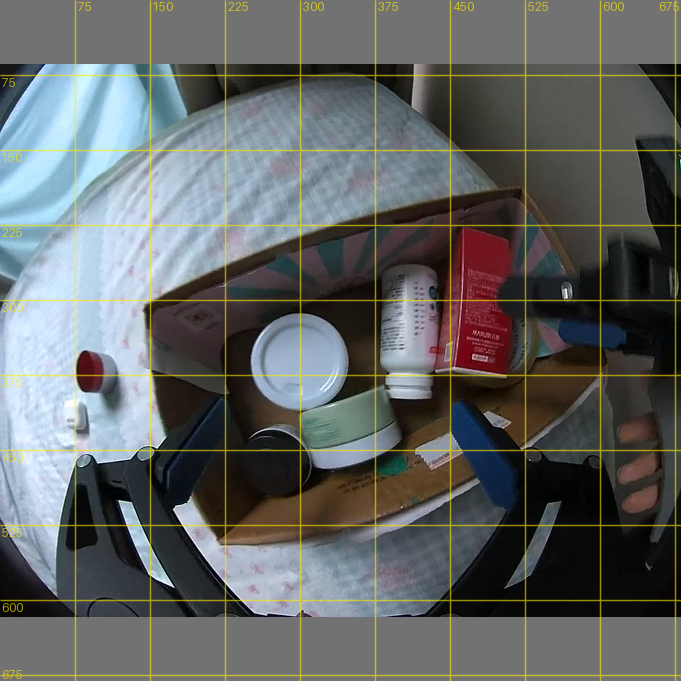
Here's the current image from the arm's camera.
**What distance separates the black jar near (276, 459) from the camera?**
0.169 m

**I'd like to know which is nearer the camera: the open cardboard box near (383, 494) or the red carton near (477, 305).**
The open cardboard box

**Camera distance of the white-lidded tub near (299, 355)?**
0.181 m

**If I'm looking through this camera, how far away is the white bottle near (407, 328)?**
0.192 m

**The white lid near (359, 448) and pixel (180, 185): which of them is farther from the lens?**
Pixel (180, 185)

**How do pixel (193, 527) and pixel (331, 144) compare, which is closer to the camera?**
Pixel (193, 527)

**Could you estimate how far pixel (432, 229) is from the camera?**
0.177 m

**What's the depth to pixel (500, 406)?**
0.170 m

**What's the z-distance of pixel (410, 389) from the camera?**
0.189 m

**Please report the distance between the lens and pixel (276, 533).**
0.116 m

